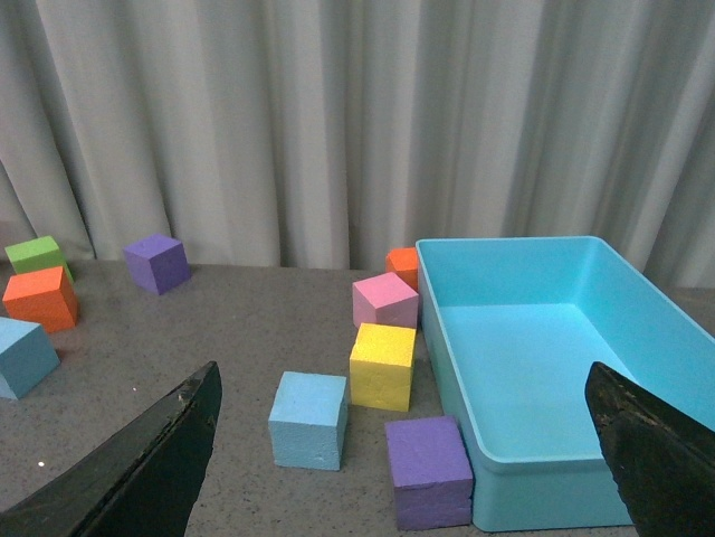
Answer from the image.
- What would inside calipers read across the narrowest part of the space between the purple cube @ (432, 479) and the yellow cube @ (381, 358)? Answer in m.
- 0.062 m
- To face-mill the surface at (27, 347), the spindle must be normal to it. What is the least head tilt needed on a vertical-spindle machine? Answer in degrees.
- 89 deg
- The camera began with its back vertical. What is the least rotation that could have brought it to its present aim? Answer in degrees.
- 30 deg
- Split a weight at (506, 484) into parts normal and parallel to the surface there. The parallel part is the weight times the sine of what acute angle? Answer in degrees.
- 85 deg
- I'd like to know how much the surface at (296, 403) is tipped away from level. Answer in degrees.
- 2 deg
